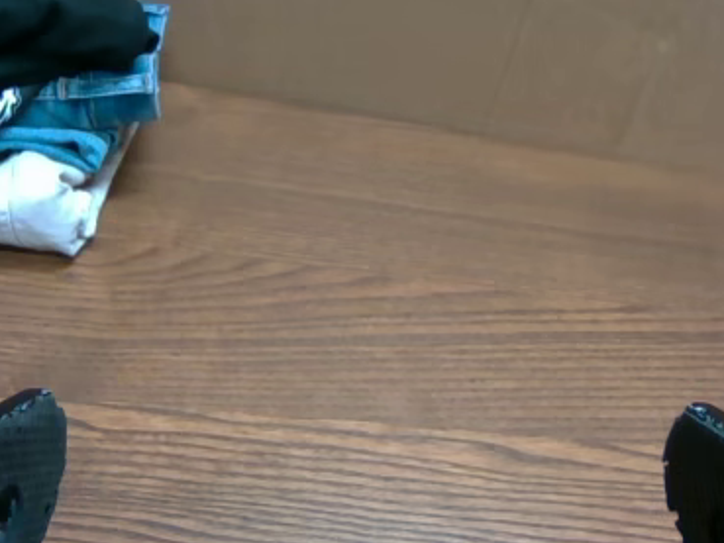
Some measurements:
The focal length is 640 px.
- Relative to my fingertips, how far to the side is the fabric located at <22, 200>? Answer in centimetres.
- left by 17.8 cm
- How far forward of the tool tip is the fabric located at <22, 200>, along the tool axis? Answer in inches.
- 8.6 in
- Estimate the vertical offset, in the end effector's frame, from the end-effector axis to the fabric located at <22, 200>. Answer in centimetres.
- down by 7.0 cm
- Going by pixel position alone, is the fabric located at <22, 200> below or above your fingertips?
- above
